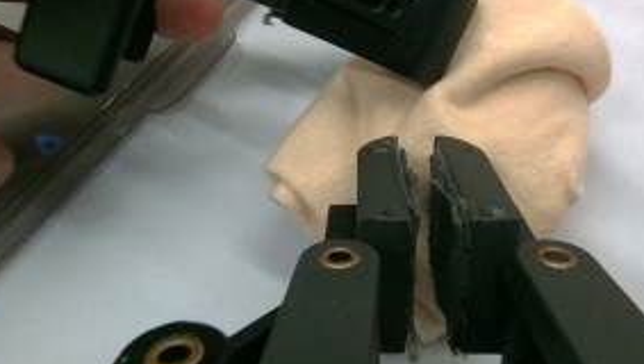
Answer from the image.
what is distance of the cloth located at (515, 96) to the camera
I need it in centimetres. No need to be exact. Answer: Around 9 cm
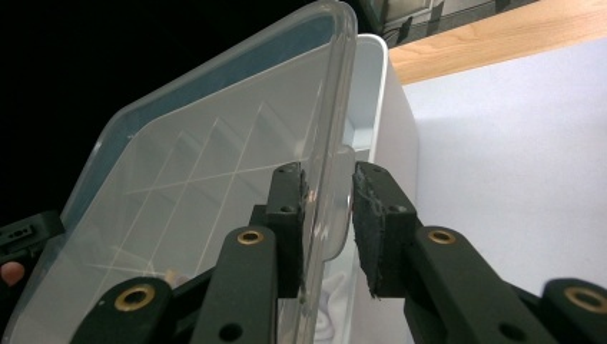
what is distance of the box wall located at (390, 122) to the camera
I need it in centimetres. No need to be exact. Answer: Around 16 cm
